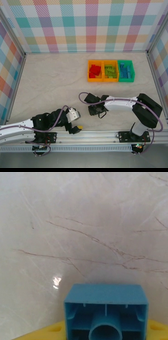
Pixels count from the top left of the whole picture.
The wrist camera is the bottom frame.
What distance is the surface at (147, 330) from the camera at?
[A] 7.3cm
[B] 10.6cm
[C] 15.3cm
A
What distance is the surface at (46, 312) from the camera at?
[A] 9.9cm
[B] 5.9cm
A
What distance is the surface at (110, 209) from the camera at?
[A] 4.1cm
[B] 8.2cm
B
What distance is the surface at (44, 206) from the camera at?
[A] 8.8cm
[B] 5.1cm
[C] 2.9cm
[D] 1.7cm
A
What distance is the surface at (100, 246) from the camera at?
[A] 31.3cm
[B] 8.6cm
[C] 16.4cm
B
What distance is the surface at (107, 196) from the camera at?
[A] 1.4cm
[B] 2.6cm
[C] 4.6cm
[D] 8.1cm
D
